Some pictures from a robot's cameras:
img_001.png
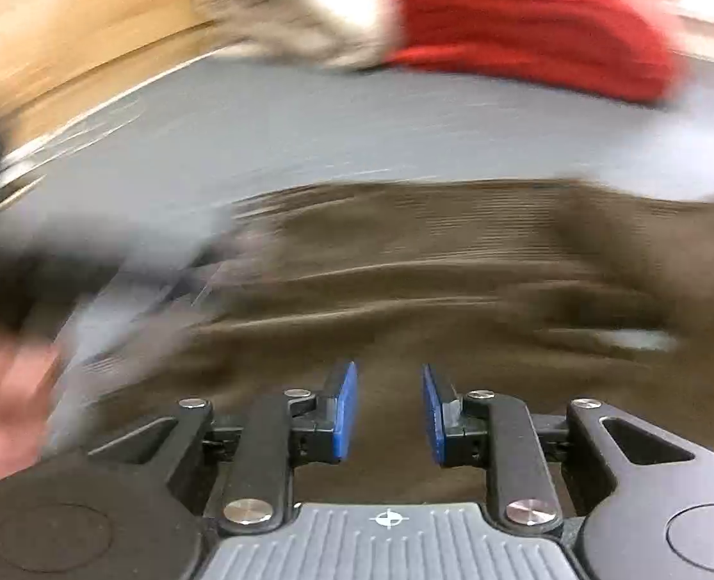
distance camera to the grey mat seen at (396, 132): 69.0 cm
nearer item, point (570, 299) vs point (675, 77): point (570, 299)
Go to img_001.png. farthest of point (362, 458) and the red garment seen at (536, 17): the red garment seen at (536, 17)
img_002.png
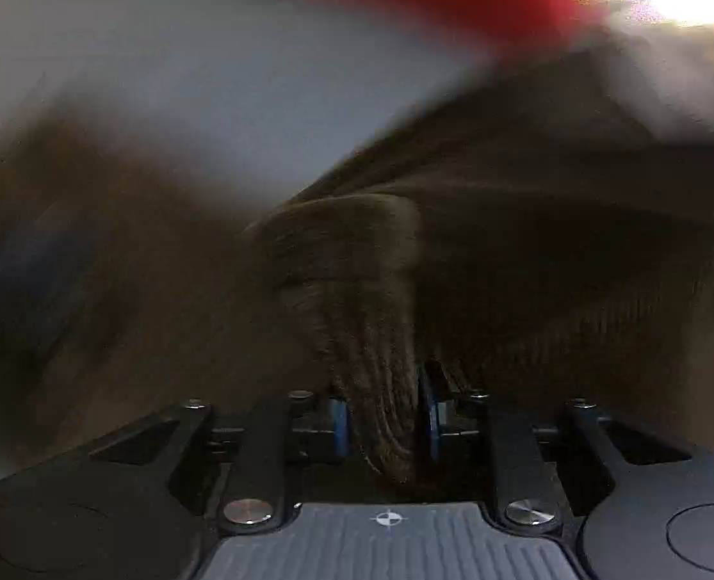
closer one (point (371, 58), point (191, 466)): point (191, 466)
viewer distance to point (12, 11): 52.6 cm
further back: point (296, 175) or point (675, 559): point (296, 175)
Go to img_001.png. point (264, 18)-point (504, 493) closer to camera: point (504, 493)
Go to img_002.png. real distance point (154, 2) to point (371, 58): 38.7 cm
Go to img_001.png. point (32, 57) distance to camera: 79.9 cm
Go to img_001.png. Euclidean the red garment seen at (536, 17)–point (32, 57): 105.8 cm
